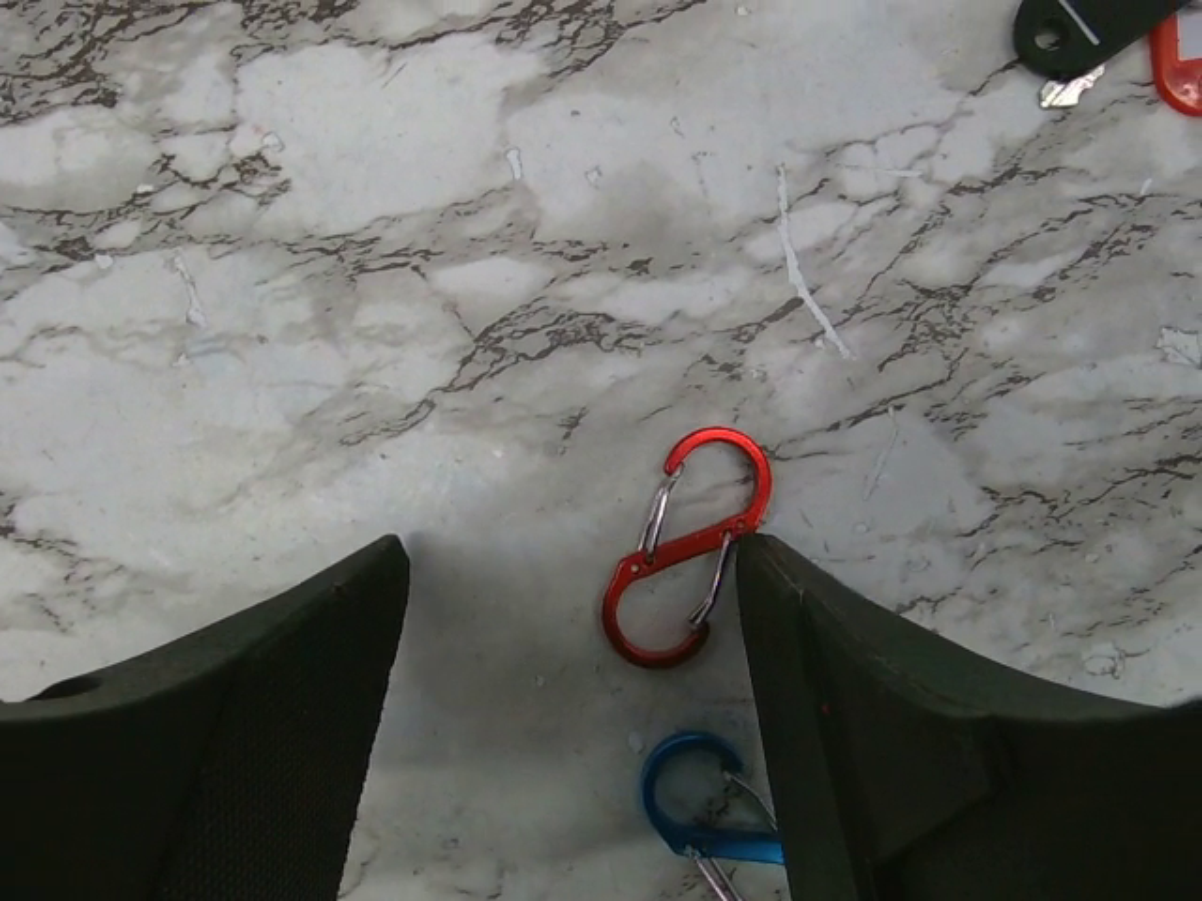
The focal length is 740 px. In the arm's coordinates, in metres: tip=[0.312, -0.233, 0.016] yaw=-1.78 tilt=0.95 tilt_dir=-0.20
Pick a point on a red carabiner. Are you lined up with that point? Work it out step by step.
Red carabiner: pixel (652, 558)
Going straight down, the gripper lands at: (573, 551)
Offset right in the picture ≈ 0.017 m
Offset up in the picture ≈ -0.002 m
Picture right, in the arm's axes = (cos(yaw), sin(yaw)) = (cos(-1.78), sin(-1.78)) = (-0.208, -0.978)
Picture up, in the arm's axes = (-sin(yaw), cos(yaw)) = (0.978, -0.208)
Move = offset right * picture right + offset up * picture up = 0.017 * (-0.208, -0.978) + (-0.002) * (0.978, -0.208) = (-0.005, -0.016) m
New position = tip + move = (0.312, -0.233) + (-0.005, -0.016) = (0.307, -0.249) m
Length of the move = sqrt((-0.005)^2 + (-0.016)^2) = 0.017 m
Lined up (within 0.02 m)? 0.017 < 0.02, so yes
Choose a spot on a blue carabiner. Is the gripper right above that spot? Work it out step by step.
Blue carabiner: pixel (690, 839)
Going straight down, the gripper lands at: (573, 551)
Offset right in the picture ≈ 0.024 m
Offset up in the picture ≈ -0.058 m
Picture right, in the arm's axes = (cos(yaw), sin(yaw)) = (cos(-1.78), sin(-1.78)) = (-0.208, -0.978)
Picture up, in the arm's axes = (-sin(yaw), cos(yaw)) = (0.978, -0.208)
Move = offset right * picture right + offset up * picture up = 0.024 * (-0.208, -0.978) + (-0.058) * (0.978, -0.208) = (-0.062, -0.011) m
New position = tip + move = (0.312, -0.233) + (-0.062, -0.011) = (0.250, -0.244) m
Length of the move = sqrt((-0.062)^2 + (-0.011)^2) = 0.063 m
Lined up (within 0.02 m)? 0.063 >= 0.02, so no
